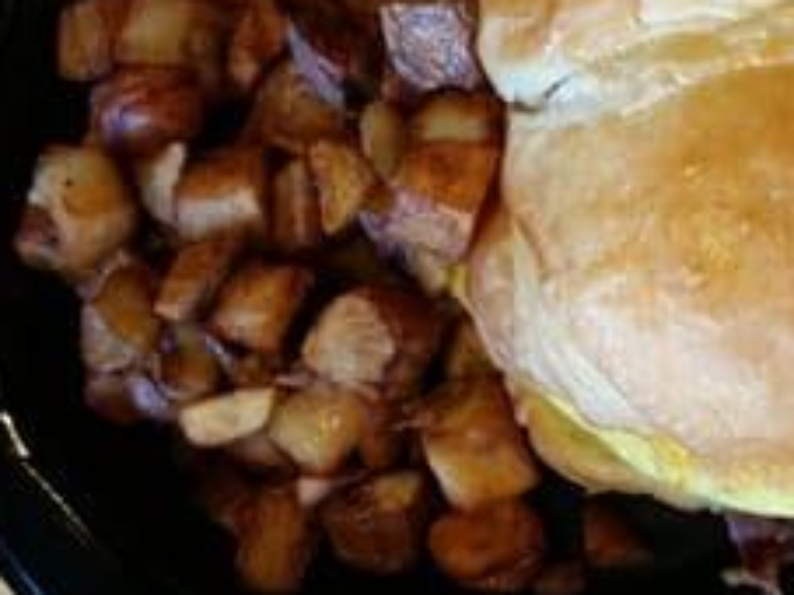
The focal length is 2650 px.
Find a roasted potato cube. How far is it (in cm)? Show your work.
Pixel: (473, 442)
Opposite edges: (445, 386), (505, 498)
Span in pixels = √((505 - 445)² + (498 - 386)²) = 127 px
True span ≈ 2.3 cm
Depth = focal length × true span / span in pixels = 2650 × 2.3 / 127 = 48.0 cm
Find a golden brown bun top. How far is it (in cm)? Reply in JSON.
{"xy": [781, 43], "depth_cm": 42.9}
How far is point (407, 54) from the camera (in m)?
0.47
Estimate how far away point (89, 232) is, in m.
0.49
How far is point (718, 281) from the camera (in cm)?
42.2
